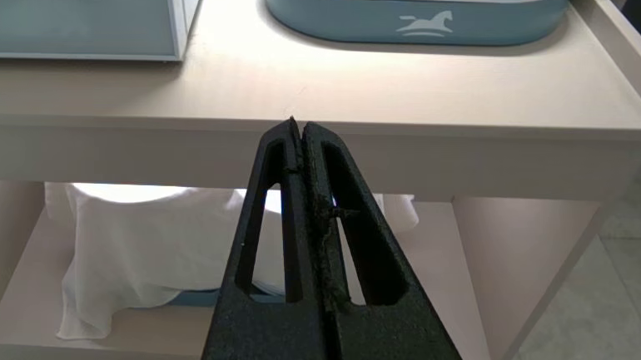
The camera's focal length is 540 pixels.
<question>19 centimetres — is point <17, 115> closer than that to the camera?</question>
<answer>no</answer>
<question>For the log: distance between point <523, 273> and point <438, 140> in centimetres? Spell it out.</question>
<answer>thirty-six centimetres</answer>
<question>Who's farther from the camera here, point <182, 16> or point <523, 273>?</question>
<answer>point <523, 273></answer>
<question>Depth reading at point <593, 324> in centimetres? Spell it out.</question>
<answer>one hundred forty-six centimetres</answer>
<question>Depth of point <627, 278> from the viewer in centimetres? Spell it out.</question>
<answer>one hundred fifty-six centimetres</answer>
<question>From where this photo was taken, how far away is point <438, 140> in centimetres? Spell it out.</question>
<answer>fifty centimetres</answer>
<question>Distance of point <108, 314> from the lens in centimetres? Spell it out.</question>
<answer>eighty-four centimetres</answer>
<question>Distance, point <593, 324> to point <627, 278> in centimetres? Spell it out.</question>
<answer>twenty centimetres</answer>
